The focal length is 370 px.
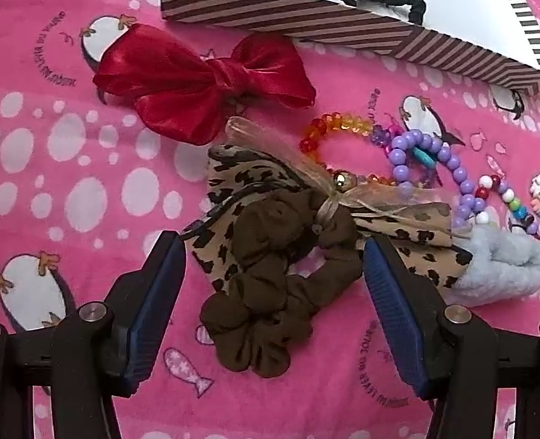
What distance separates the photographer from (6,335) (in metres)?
0.071

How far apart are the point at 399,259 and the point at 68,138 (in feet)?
0.482

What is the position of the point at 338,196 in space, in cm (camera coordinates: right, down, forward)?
(3.0, -1.0, 16.4)

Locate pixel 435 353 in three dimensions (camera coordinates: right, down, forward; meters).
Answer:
(0.035, 0.030, 0.073)

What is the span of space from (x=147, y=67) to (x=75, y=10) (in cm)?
7.1

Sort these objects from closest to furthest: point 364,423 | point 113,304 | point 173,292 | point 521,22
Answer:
point 113,304, point 173,292, point 364,423, point 521,22

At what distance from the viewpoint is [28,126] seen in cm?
14.7

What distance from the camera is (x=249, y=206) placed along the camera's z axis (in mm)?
153

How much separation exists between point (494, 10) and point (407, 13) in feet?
0.499

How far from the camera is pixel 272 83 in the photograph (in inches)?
6.77

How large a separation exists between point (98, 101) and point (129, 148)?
29 millimetres

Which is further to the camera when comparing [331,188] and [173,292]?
[331,188]

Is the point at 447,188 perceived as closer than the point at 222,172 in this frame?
No

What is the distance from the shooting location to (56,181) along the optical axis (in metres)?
0.148

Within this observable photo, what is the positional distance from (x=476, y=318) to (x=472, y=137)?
7.80 inches

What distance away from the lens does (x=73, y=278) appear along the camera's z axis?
0.470ft

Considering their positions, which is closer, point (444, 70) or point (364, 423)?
point (364, 423)

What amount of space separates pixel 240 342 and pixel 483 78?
0.850 feet

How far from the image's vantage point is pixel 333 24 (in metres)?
0.187

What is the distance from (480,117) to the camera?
242 mm

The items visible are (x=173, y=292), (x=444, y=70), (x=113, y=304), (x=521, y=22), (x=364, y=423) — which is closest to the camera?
(x=113, y=304)

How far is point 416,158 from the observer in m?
0.205

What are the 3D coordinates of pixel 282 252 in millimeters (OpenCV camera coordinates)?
(5, 14, 160)
